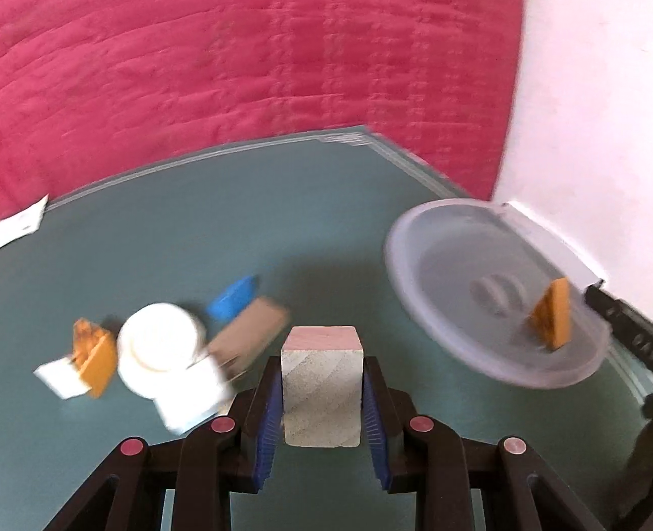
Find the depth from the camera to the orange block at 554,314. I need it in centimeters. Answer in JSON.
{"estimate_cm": 20.8}
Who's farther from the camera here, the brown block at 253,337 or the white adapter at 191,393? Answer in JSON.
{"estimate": "brown block"}
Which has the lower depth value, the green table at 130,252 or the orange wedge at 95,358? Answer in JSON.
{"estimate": "orange wedge"}
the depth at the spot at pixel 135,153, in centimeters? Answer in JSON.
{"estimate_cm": 44.8}
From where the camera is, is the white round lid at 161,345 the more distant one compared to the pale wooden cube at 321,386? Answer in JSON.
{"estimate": true}
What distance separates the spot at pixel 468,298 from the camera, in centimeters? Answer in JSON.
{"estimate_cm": 25.3}
